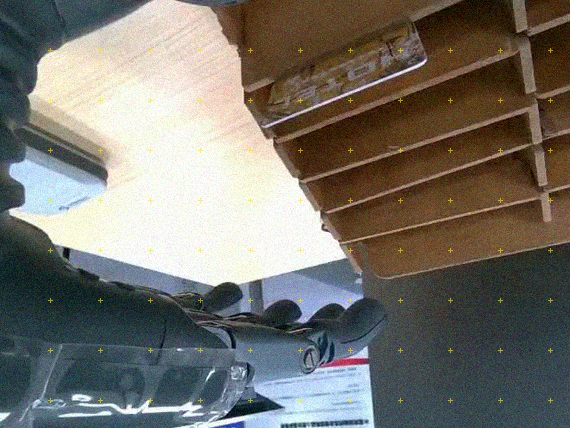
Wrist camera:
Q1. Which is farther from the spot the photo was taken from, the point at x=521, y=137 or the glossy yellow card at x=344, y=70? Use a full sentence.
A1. Of the point at x=521, y=137 and the glossy yellow card at x=344, y=70, the one with the larger depth is the point at x=521, y=137.

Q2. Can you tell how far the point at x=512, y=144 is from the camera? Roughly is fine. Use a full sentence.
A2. In camera coordinates, the point at x=512, y=144 has a depth of 160 millimeters.

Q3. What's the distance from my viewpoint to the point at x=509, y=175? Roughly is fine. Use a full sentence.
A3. The estimated depth of the point at x=509, y=175 from the camera is 179 millimeters.

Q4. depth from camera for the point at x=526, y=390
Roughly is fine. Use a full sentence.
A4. The point at x=526, y=390 is at a depth of 237 millimeters.

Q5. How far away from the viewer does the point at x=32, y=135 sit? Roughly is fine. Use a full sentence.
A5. In camera coordinates, the point at x=32, y=135 has a depth of 266 millimeters.

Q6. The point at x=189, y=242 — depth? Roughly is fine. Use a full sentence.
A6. The point at x=189, y=242 sits 509 millimeters from the camera.

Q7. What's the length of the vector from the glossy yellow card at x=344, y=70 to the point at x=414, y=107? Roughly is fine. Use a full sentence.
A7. Measured point to point, the glossy yellow card at x=344, y=70 and the point at x=414, y=107 are 57 millimeters apart.

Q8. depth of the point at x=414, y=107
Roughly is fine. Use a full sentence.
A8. The point at x=414, y=107 sits 165 millimeters from the camera.

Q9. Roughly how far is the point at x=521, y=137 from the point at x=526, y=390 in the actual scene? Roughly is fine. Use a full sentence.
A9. A straight line from the point at x=521, y=137 to the point at x=526, y=390 would be 170 millimeters long.

